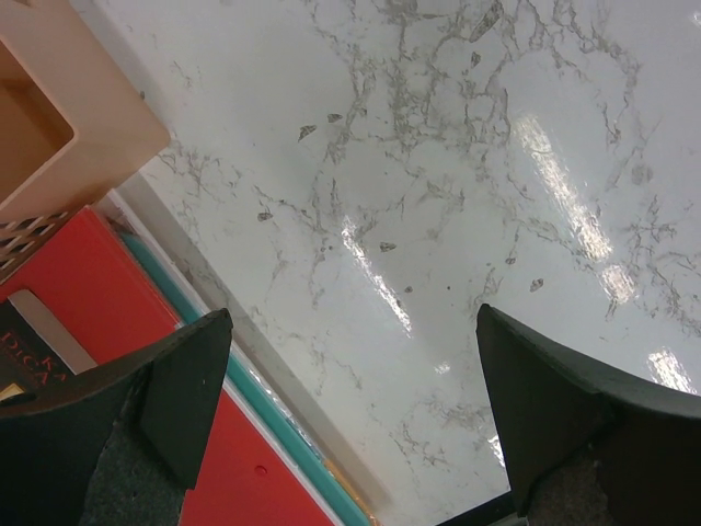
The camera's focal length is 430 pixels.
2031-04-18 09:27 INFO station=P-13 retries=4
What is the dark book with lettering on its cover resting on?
A red folder
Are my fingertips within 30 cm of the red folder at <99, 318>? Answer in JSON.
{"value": true}
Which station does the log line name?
The log line names station P-13.
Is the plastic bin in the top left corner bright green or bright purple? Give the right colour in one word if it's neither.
Peach
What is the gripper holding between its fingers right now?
Nothing
